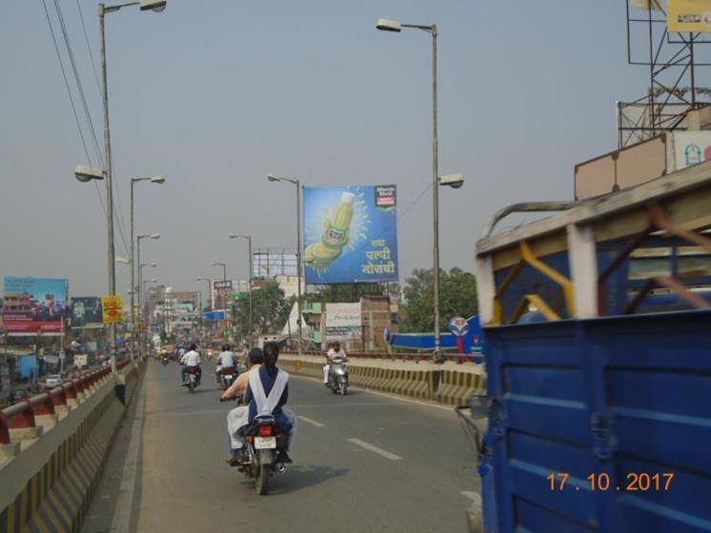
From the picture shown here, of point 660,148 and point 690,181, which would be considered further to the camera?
point 660,148

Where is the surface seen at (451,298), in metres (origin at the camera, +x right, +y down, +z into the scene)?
(8.77, 2.92, 79.81)

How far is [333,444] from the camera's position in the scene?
41.4ft

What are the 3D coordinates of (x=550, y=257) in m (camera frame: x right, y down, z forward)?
(0.84, -0.04, 3.74)

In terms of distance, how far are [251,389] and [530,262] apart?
5738 mm

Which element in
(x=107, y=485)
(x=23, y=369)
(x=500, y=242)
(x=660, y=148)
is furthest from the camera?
(x=23, y=369)

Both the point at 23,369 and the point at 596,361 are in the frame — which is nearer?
the point at 596,361

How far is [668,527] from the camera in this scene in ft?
9.33

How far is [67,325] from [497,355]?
65372 mm

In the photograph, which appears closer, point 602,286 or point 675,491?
point 675,491

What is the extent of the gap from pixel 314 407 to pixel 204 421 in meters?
3.21

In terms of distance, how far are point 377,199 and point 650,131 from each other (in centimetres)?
2476

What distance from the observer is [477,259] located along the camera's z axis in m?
4.41

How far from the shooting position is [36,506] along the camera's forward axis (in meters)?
5.67

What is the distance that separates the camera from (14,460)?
5062mm

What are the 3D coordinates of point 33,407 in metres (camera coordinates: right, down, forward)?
(-2.64, 1.16, 7.15)

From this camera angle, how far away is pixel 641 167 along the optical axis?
88.4ft

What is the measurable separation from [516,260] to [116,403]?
15.3 metres

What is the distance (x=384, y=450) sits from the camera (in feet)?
38.6

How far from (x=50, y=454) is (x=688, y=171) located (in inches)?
212

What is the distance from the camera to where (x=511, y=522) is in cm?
406

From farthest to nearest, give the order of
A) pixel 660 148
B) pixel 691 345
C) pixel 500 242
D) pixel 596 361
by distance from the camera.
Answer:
pixel 660 148
pixel 500 242
pixel 596 361
pixel 691 345

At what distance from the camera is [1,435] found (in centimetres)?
509
